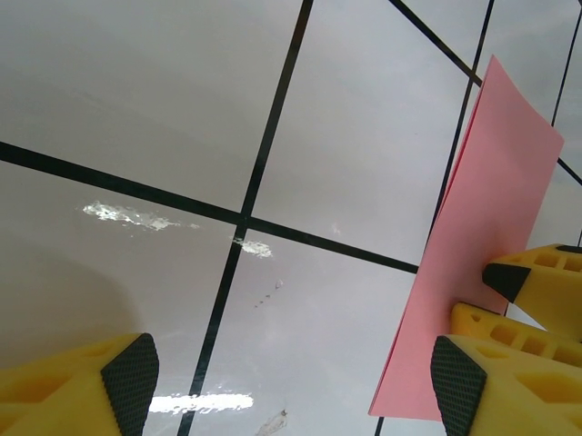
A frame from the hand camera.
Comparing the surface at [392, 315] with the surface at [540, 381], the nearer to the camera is the surface at [540, 381].
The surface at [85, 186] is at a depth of 90 millimeters.
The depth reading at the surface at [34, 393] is 71 millimeters.
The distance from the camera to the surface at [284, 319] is 130 millimeters.
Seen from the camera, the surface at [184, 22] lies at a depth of 98 millimeters.
